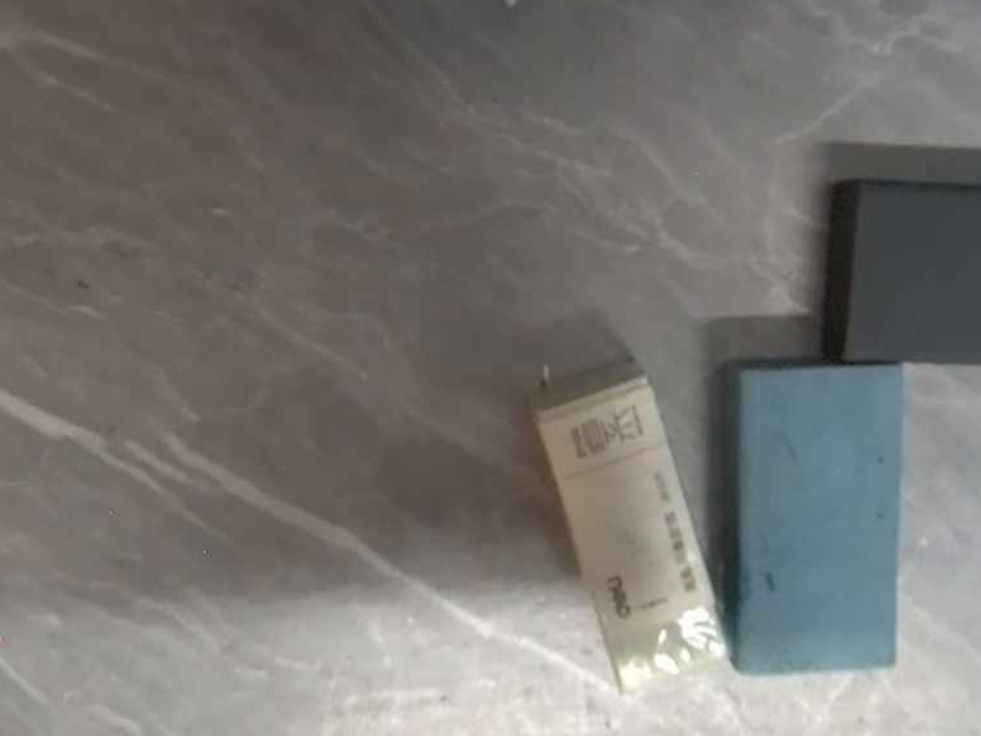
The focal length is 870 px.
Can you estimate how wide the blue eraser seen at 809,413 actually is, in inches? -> Probably around 1.0in.
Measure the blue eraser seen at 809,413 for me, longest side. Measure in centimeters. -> About 4.3cm, I think.
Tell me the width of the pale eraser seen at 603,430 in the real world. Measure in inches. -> 0.7in wide.
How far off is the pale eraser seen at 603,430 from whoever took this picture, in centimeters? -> Depth: 12.3cm.
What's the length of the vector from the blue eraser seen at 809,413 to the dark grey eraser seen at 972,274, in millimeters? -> ~30mm
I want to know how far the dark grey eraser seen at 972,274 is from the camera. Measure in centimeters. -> It's roughly 12.6cm from the lens.
